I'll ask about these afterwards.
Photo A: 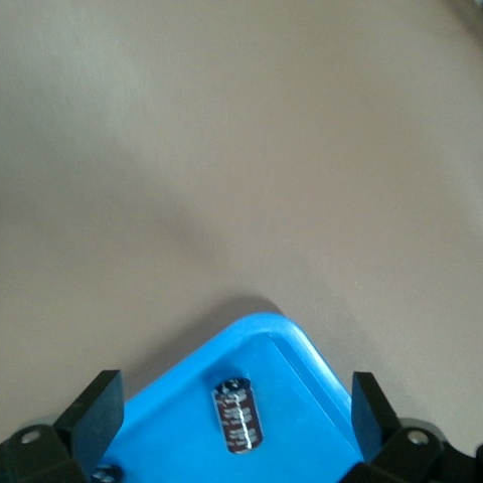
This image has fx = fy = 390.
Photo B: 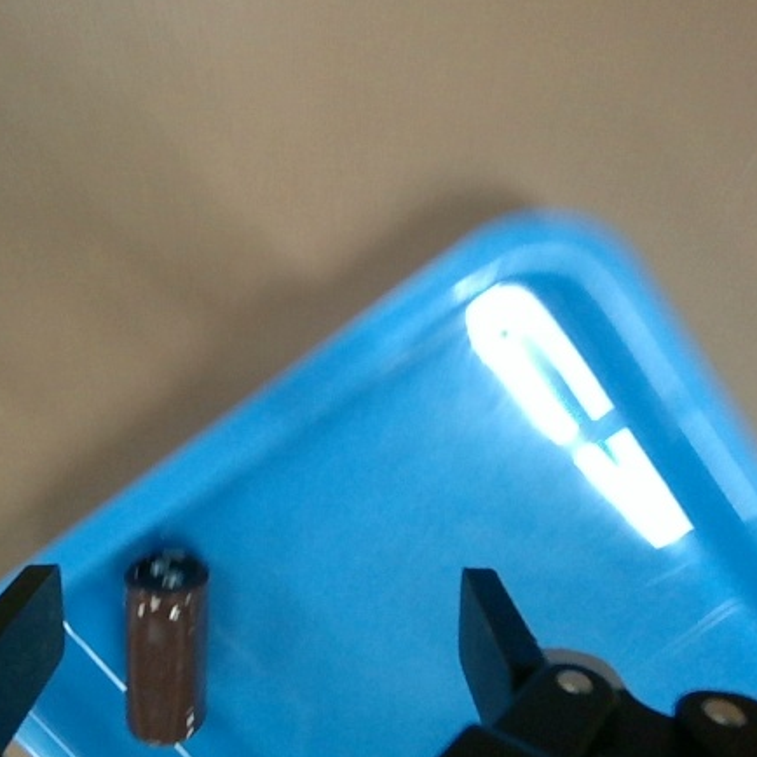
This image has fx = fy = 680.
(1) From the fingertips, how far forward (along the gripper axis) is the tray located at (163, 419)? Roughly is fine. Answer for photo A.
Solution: 5 inches
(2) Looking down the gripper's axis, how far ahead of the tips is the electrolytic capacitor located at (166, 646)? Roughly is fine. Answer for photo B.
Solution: 2 inches
